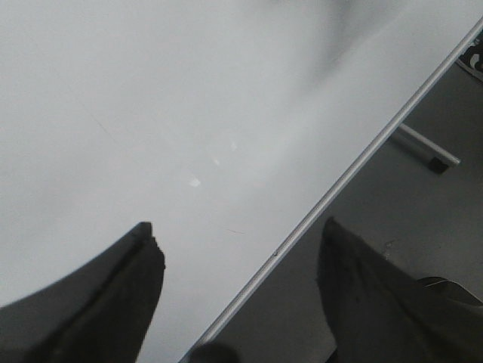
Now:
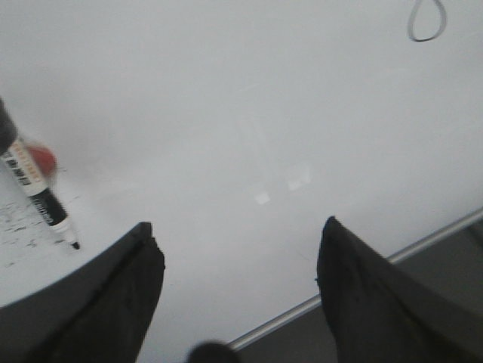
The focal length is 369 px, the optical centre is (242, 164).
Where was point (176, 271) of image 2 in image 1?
hidden
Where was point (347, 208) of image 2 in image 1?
[260, 169]
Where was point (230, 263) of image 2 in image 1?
hidden
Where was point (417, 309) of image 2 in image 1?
on the gripper
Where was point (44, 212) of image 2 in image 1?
out of view
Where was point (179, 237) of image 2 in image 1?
hidden
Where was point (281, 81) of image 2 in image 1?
[132, 57]
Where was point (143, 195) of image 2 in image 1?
[14, 241]
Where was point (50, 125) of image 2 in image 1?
out of view
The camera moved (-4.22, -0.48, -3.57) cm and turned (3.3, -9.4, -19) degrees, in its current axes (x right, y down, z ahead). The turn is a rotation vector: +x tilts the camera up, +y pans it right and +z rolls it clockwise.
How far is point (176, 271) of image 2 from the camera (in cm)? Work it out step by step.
Same point in image 1: hidden, so can't triangulate
Depth by eye: about 36.2 cm
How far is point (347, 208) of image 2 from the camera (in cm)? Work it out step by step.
Same point in image 1: (260, 169)
Lens distortion: small
With the camera's turn undone = (260, 169) rotated by (-3.3, 9.4, 19) degrees = (315, 206)
Shift in x = 315 - 347 = -32 px
Pixels from centre = 315 - 242 = 73 px
Depth = (focal length * move right - pixels from centre * move ahead) / shift = (369 * (-4.22) - 73 * (-3.57)) / (-32) = (-1557.18 - (-260.61)) / (-32) = -1296.57 / (-32) = 40.5 cm
